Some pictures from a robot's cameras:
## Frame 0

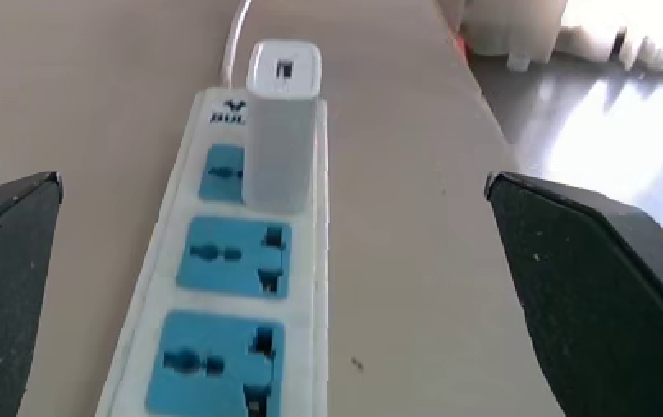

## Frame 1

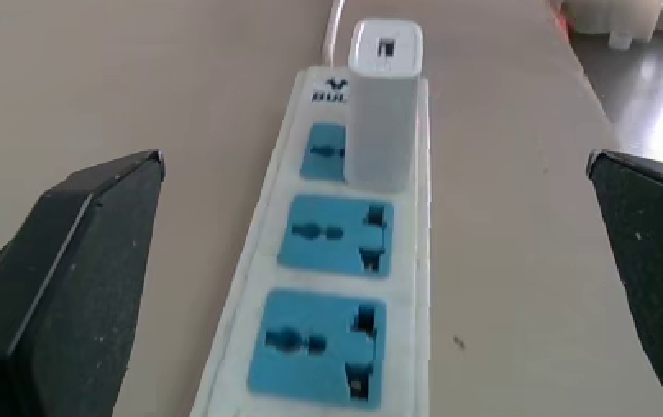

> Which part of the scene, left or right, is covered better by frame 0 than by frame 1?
right
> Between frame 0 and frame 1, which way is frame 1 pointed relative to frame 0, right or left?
left
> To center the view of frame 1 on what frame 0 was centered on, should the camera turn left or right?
right
